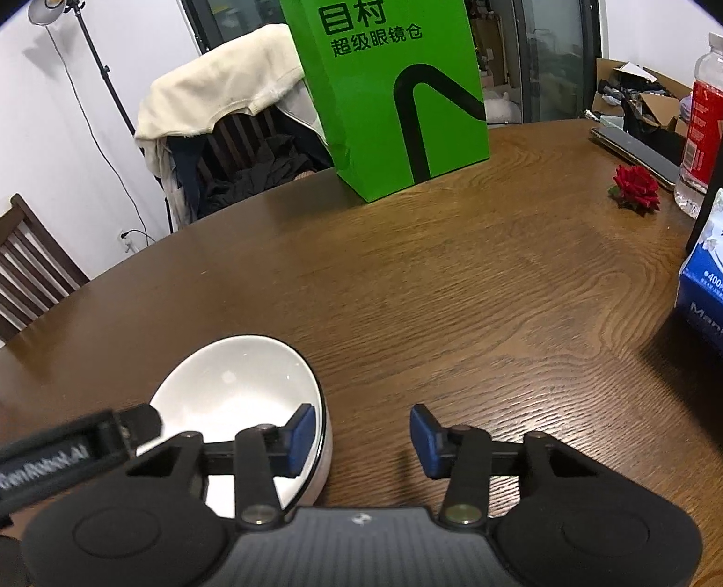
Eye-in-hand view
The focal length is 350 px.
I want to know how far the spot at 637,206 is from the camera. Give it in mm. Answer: 276 mm
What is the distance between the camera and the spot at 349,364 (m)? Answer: 0.235 m
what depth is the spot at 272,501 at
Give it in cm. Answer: 5.7 cm
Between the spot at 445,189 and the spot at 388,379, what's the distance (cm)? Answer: 23.0 cm
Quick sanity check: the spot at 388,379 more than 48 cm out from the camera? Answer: no
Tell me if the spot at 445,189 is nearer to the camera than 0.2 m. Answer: no
